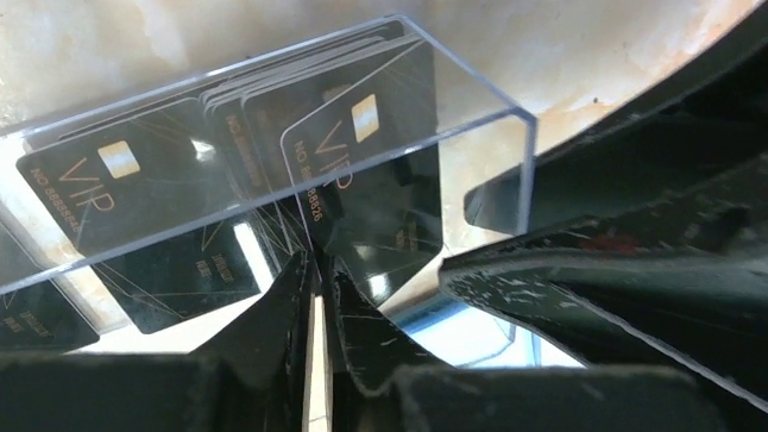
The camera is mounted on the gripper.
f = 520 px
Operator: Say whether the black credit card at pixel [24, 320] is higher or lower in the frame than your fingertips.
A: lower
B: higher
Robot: A: lower
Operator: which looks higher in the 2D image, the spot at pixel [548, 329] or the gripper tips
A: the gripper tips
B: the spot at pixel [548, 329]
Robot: A: the gripper tips
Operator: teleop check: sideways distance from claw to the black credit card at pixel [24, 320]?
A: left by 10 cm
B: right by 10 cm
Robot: A: left by 10 cm
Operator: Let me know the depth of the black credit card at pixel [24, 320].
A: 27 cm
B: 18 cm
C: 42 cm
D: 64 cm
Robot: B: 18 cm
